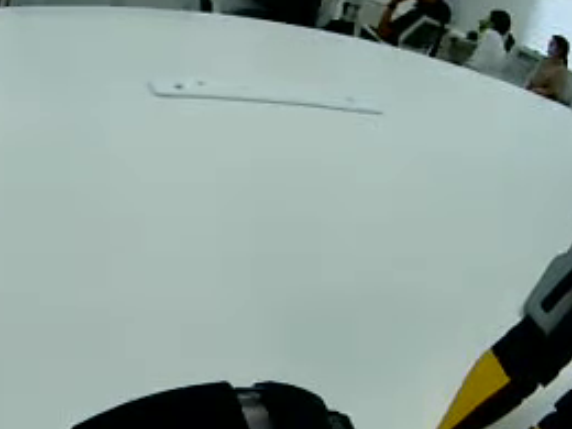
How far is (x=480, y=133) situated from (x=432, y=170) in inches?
10.32

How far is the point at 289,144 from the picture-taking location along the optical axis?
42.8 centimetres

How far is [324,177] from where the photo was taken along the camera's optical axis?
0.39 meters

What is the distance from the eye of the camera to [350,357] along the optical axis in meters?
0.22

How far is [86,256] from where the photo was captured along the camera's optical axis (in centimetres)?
23.5

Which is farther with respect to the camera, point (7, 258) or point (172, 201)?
point (172, 201)

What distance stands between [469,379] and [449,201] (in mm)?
249

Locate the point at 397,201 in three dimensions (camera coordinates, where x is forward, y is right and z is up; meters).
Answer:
(0.383, 0.093, 0.012)

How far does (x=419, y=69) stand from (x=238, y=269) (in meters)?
0.89

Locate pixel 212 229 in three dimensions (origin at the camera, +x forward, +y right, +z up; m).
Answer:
(0.286, -0.046, -0.009)

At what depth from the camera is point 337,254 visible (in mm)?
296

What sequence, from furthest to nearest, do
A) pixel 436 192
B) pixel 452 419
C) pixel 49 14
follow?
pixel 49 14, pixel 436 192, pixel 452 419

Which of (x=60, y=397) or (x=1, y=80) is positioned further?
(x=1, y=80)

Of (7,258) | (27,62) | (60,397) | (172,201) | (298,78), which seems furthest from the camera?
(298,78)

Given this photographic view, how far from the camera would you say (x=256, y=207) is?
0.32m

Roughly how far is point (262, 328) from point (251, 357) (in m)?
0.02

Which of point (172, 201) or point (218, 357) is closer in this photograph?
point (218, 357)

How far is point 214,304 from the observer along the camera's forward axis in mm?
231

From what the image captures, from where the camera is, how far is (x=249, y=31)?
0.87 meters

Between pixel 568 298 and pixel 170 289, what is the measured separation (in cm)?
19.4

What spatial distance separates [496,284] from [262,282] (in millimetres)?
178

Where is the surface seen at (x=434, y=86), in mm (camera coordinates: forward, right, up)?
(870, 297, 253)

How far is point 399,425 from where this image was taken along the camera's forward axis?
0.634 ft
